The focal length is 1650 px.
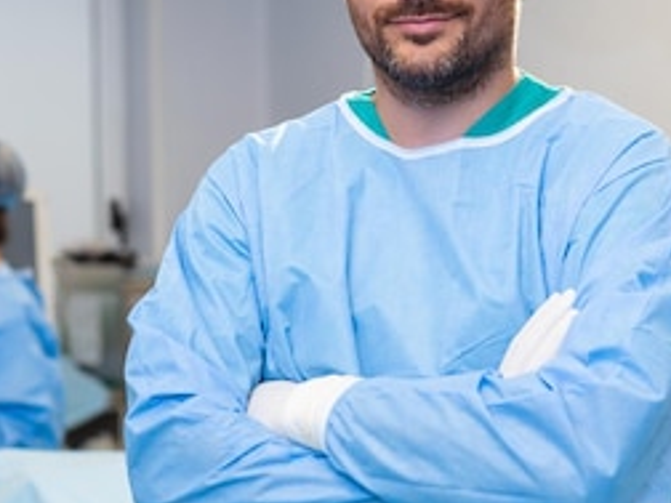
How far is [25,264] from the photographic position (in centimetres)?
453

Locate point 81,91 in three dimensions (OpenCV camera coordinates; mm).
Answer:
(-848, -533, 5500)

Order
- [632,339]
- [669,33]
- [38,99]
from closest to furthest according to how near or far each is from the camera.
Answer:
[632,339], [669,33], [38,99]

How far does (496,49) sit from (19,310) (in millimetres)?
1911

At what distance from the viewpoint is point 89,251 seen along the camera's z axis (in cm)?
504

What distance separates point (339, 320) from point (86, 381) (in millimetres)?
3540

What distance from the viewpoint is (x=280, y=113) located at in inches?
226

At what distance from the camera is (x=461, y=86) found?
4.67ft

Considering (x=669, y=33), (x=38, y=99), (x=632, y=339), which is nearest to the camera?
(x=632, y=339)

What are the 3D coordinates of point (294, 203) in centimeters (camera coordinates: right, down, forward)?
(-4, -4, 148)

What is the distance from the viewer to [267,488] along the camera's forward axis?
4.28 ft

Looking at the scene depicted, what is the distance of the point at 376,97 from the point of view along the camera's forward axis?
1.51 metres

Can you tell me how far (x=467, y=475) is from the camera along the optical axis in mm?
1236

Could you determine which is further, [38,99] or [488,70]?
[38,99]

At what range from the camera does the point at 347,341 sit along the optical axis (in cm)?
141

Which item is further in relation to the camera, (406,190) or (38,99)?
(38,99)

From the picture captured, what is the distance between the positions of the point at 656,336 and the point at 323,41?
4.29 meters

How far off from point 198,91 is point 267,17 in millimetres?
399

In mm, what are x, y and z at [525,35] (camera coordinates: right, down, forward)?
(557, -631, 4799)

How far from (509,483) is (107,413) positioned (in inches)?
146

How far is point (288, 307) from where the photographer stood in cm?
144

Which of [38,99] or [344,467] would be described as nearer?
[344,467]

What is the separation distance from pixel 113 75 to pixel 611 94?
1808mm
